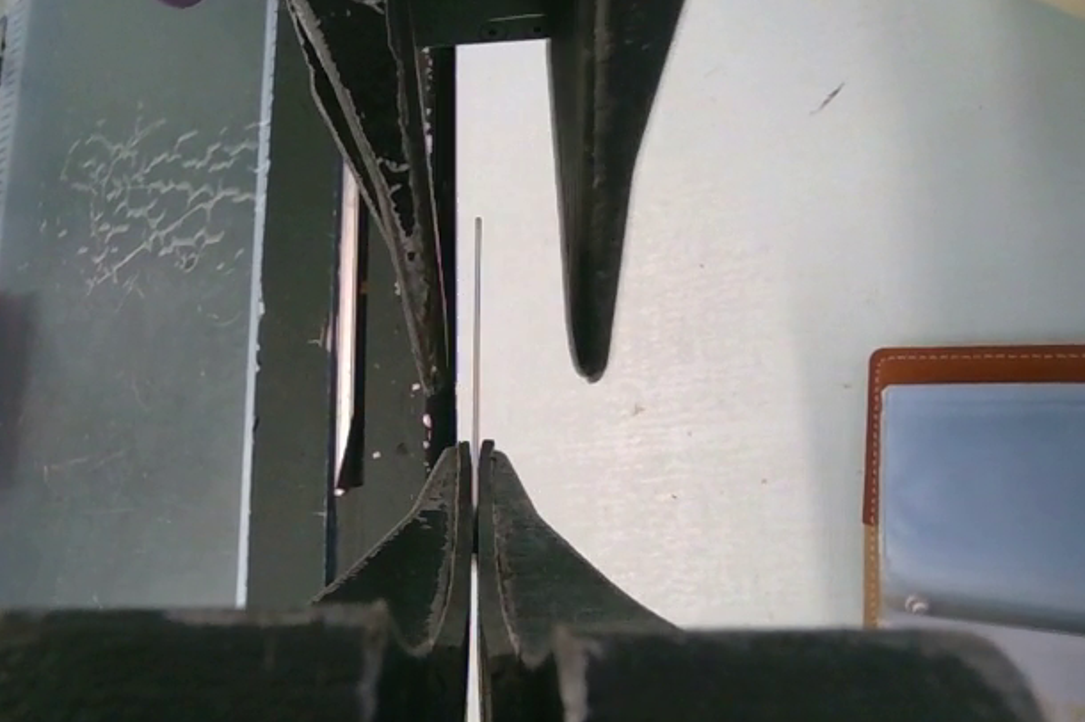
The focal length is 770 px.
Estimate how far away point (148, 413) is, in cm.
47.8
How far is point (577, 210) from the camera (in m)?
0.13
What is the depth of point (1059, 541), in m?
0.21
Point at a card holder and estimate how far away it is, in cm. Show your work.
Location: (1050, 450)
Edge pixels: (1046, 347), (1046, 628)
Size in pixels = 628 - 347 = 281 px
Real size: about 8.1 cm
Distance from the camera = focal length * real size / size in pixels = 770 * 8.1 / 281 = 22.2 cm
